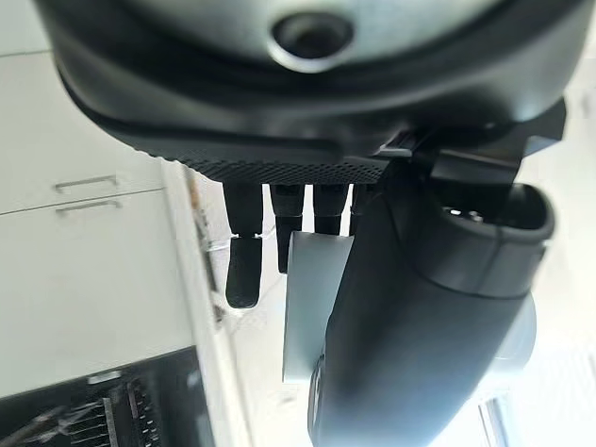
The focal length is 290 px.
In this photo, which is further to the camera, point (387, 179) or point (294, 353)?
point (294, 353)

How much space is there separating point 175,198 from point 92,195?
0.659 ft

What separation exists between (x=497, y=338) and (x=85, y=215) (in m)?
0.863

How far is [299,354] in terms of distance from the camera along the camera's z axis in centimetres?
13.1

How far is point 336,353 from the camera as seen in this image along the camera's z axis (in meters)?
0.083

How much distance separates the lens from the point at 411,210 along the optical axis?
0.200 ft

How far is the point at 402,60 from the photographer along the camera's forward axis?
0.048 m

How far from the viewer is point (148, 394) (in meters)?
0.646

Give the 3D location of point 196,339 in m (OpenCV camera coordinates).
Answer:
(-0.237, 0.271, 0.671)

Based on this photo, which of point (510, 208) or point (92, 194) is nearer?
point (510, 208)

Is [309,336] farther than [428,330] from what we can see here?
Yes

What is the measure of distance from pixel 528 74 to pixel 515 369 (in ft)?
0.397

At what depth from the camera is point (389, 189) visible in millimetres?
66

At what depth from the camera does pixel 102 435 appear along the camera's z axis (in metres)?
0.613

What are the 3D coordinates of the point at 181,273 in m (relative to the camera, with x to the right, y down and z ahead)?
(-0.287, 0.124, 0.717)

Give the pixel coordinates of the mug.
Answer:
(311, 310)

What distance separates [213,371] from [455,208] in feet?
2.397

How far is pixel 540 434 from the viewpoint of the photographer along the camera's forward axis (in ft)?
3.938
